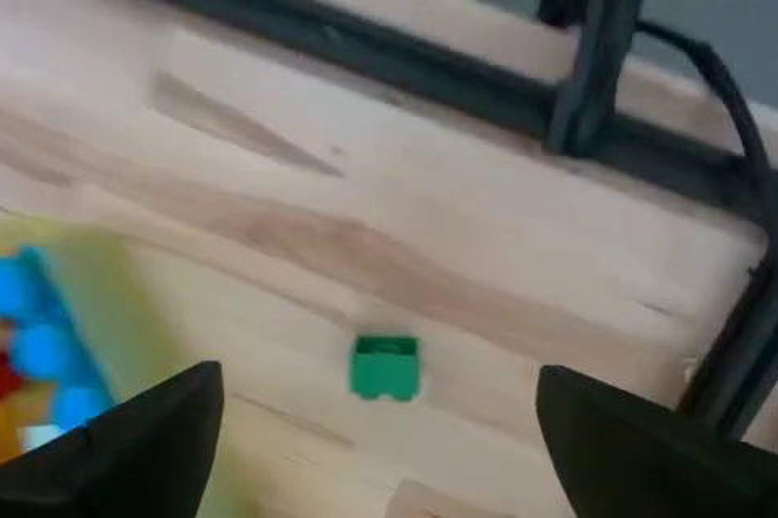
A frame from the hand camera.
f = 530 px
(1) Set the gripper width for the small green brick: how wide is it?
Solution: 3.3 centimetres
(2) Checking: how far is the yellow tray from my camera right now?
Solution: 28.9 centimetres
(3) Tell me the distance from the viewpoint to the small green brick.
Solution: 25.0 centimetres
